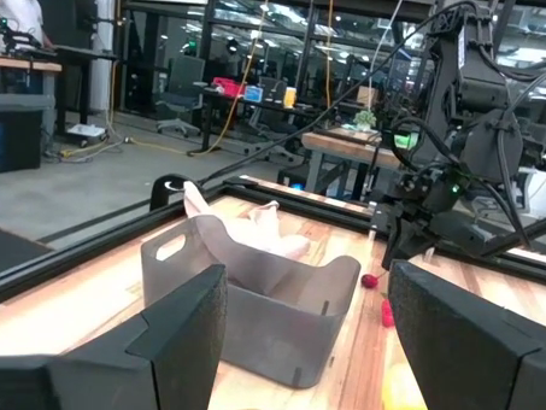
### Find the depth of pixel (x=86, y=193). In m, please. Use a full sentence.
From the viewpoint of this photo, pixel (x=86, y=193) is 2.910 m away.

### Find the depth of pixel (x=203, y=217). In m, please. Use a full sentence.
From the viewpoint of this photo, pixel (x=203, y=217) is 0.461 m away.

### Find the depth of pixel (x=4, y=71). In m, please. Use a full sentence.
From the viewpoint of this photo, pixel (x=4, y=71) is 3.190 m away.

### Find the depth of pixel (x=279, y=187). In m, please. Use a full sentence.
From the viewpoint of this photo, pixel (x=279, y=187) is 0.924 m away.

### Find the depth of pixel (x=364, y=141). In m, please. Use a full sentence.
From the viewpoint of this photo, pixel (x=364, y=141) is 2.152 m away.

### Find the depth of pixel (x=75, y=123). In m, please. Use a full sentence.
From the viewpoint of this photo, pixel (x=75, y=123) is 4.353 m away.

